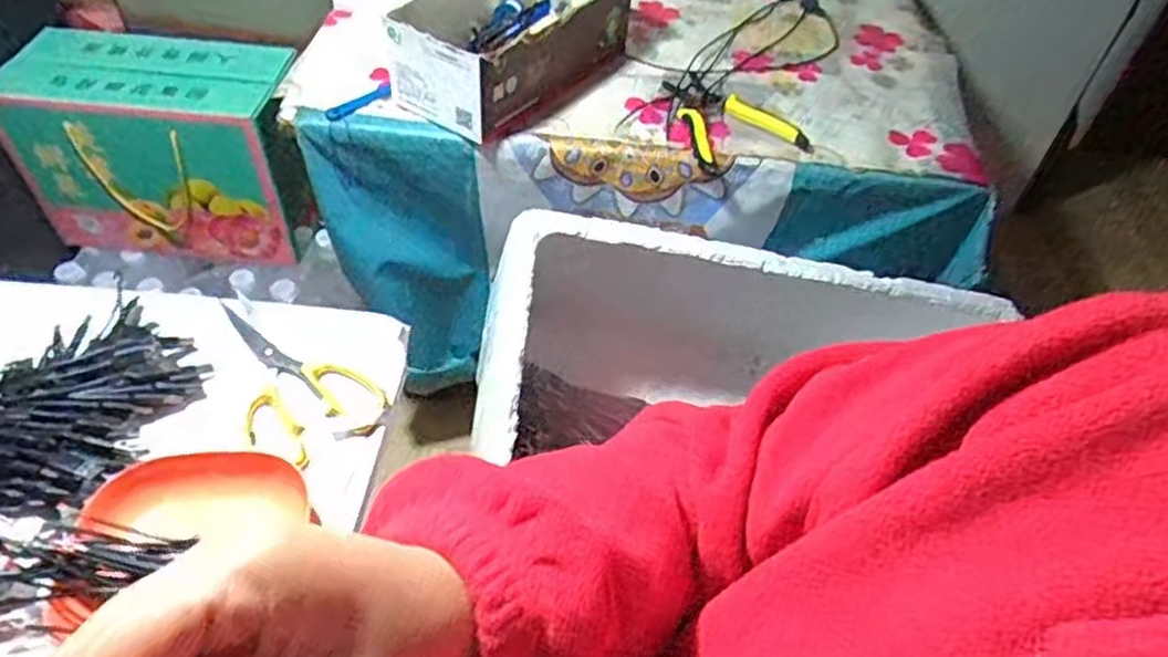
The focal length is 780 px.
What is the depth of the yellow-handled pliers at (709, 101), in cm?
81.2
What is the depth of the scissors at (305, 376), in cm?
57.7
